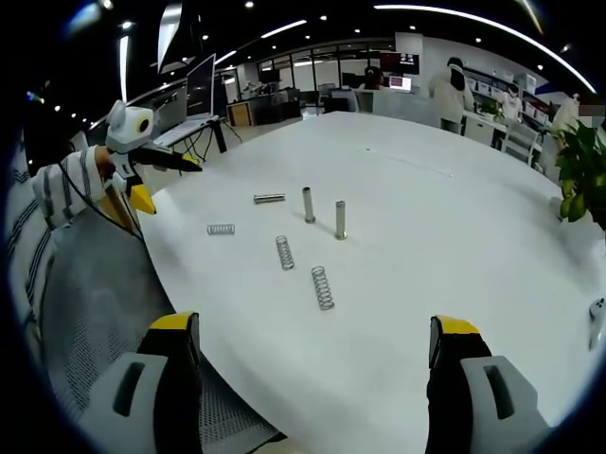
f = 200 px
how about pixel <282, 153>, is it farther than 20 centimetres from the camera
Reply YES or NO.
YES.
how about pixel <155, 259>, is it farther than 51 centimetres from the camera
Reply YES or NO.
NO.
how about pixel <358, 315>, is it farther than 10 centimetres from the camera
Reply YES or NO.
YES.
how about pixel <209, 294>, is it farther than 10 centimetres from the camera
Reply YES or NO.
YES.
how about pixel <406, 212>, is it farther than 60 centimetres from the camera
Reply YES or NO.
NO.
